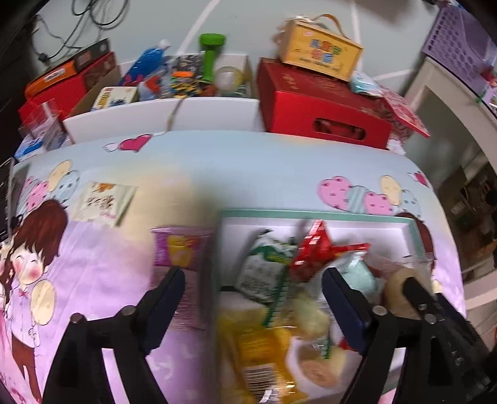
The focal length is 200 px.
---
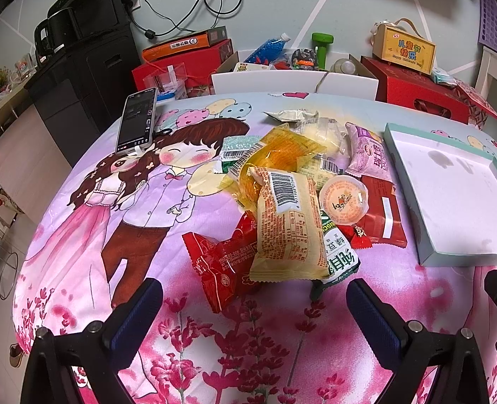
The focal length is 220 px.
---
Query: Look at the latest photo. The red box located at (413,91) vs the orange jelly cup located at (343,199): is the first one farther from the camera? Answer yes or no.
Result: yes
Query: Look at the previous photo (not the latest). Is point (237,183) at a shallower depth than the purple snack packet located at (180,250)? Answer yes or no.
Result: no
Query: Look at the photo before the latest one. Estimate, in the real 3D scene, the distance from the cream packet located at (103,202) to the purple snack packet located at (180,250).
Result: approx. 0.126 m
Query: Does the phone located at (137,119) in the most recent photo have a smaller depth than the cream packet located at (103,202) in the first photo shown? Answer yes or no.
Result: no
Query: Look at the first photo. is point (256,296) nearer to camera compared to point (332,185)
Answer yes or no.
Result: yes
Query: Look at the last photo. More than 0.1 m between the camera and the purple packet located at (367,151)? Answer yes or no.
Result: yes
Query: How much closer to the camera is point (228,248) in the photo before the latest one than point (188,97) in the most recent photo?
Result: 0.429 m
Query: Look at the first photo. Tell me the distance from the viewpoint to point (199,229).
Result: approx. 0.219 m
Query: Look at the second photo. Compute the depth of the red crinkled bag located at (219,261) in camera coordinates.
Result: approx. 0.157 m
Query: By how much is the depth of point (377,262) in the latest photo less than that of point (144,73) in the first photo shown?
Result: 0.238 m
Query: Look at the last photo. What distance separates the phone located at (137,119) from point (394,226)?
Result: approx. 0.449 m
